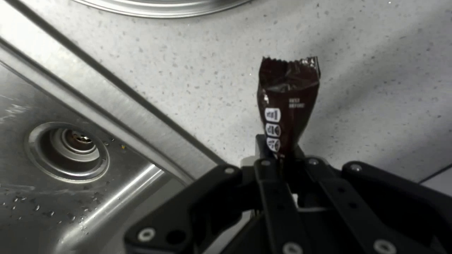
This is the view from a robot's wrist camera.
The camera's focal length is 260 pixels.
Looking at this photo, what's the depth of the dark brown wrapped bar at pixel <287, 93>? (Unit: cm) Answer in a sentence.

The dark brown wrapped bar at pixel <287, 93> lies at roughly 13cm from the camera.

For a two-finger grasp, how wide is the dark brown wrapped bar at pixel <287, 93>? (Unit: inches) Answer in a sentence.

The real width of the dark brown wrapped bar at pixel <287, 93> is roughly 1in.

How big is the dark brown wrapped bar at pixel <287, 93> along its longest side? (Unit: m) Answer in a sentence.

Lengthwise, the dark brown wrapped bar at pixel <287, 93> comes in at around 0.05m.

